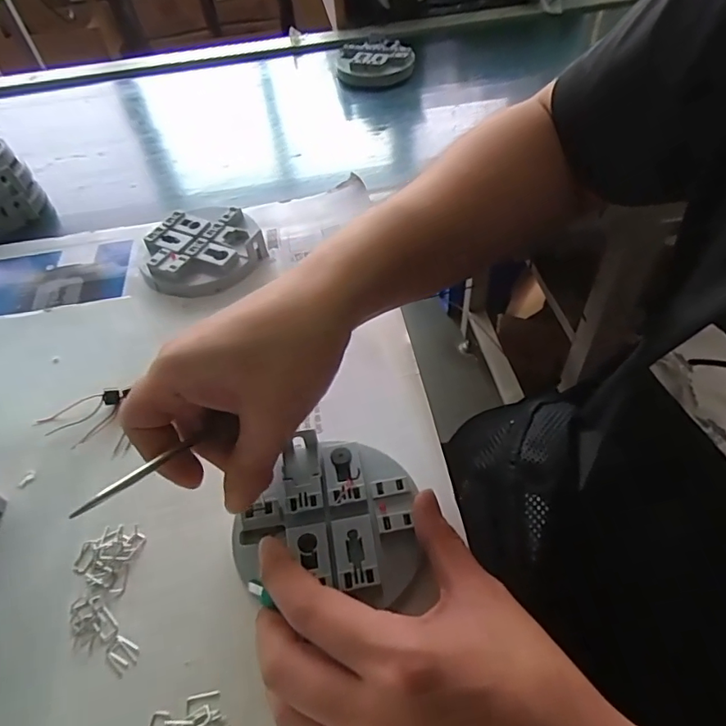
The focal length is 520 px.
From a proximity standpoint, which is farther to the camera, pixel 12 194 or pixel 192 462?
pixel 12 194

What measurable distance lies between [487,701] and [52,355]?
0.365 meters

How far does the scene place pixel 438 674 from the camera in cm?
18.6

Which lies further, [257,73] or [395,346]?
[257,73]

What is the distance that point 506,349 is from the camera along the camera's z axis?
1.127 metres

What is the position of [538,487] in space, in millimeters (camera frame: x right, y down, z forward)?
(121, 86, 360)

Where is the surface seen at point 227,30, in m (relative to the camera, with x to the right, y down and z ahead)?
(-0.605, -1.482, 2.323)

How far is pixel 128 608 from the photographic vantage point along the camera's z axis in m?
0.275

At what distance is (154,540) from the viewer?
298mm

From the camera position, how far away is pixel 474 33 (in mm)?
782

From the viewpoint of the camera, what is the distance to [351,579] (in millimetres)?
256

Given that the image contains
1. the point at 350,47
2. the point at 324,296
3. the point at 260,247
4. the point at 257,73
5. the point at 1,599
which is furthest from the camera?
the point at 257,73

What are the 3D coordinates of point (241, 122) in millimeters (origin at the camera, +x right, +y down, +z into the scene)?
(-204, -404, 875)

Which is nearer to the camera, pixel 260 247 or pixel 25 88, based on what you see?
pixel 260 247

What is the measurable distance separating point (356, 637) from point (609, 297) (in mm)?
539

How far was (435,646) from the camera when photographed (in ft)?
0.631

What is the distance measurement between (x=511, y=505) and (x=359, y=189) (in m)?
0.310

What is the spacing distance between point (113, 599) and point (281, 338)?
6.76 inches

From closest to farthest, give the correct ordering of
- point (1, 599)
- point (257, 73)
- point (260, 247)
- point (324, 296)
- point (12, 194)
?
point (324, 296) < point (1, 599) < point (260, 247) < point (12, 194) < point (257, 73)

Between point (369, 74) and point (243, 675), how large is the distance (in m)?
0.669

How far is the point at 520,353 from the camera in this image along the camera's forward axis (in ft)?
3.691

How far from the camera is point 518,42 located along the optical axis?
79.5 centimetres

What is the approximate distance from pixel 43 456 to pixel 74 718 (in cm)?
15.8
